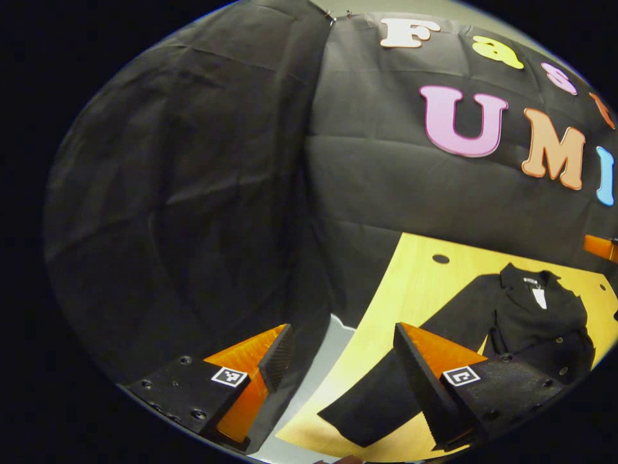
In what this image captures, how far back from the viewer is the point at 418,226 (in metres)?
0.644

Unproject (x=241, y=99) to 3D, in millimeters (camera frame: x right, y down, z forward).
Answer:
(-182, -355, 374)

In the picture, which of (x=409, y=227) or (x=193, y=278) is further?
(x=409, y=227)

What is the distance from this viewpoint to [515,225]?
0.437m

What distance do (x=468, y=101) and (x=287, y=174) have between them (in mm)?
692

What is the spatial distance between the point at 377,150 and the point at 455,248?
45.4cm

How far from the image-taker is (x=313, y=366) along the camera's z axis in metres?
0.789

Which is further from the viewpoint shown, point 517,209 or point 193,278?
point 517,209

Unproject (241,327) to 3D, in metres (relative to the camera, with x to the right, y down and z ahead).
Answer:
(-0.180, 0.267, 0.444)

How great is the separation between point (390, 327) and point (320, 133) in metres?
0.744

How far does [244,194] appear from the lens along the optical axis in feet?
1.538

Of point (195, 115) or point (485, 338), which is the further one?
point (195, 115)

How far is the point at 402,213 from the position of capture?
2.151ft

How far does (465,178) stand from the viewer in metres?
0.497

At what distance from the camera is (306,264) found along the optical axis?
2.601 feet

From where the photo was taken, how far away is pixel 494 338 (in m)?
0.188

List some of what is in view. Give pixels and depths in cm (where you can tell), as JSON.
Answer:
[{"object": "sleeve", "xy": [396, 374], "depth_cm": 18.9}, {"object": "unfolded black garment", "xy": [512, 322]}]

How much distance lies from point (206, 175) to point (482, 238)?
2.799 feet
